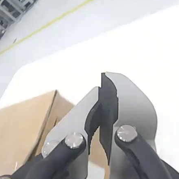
depth of point x=77, y=38: 7.2 ft.
point x=71, y=152 depth (from camera): 0.3 ft.
more remote of point x=6, y=0 and point x=142, y=15: Point x=6, y=0.
